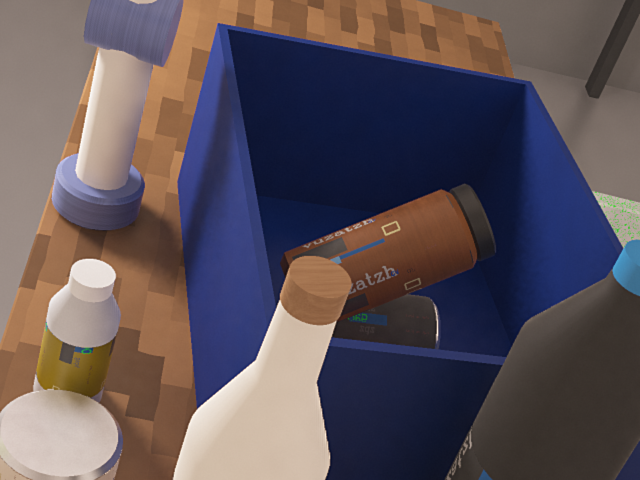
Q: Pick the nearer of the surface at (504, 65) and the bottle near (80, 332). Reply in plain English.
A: Going with the bottle near (80, 332).
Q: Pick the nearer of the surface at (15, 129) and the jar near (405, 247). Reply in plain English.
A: Going with the jar near (405, 247).
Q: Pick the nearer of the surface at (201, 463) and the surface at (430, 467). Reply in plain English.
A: Going with the surface at (201, 463).
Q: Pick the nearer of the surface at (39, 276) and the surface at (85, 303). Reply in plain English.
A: Going with the surface at (85, 303).
